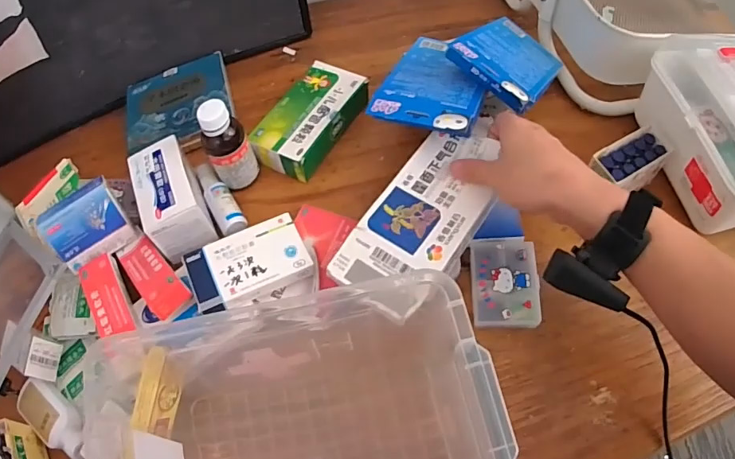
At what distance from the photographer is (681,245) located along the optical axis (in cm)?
30.0

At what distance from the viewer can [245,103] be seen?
2.014ft

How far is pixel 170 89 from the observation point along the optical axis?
59.1 centimetres

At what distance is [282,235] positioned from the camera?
47.1cm

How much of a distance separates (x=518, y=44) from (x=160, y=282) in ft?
1.57

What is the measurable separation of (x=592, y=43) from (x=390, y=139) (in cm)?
28.9

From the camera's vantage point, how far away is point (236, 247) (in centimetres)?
46.0

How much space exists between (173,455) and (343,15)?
61.8 cm

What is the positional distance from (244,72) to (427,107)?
0.32 meters

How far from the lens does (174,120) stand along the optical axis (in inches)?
22.36

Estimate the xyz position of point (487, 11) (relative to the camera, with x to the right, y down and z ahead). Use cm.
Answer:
(18.1, -34.3, 69.5)

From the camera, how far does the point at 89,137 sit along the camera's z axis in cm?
62.2

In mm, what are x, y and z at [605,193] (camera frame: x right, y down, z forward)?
(175, -27, 330)

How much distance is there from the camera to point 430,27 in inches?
26.36

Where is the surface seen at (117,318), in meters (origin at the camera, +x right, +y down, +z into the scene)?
(-0.243, 0.084, 0.425)

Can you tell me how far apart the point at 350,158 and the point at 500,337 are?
26.0 cm

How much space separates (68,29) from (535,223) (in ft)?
2.03

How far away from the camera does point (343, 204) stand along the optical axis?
0.52 m
